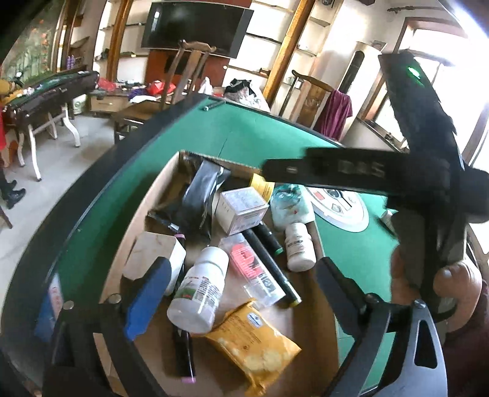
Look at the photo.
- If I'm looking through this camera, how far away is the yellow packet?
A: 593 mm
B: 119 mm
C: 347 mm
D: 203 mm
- B
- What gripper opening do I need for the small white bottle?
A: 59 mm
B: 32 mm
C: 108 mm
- B
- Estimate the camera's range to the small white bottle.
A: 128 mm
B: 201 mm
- B
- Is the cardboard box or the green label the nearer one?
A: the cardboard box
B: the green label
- B
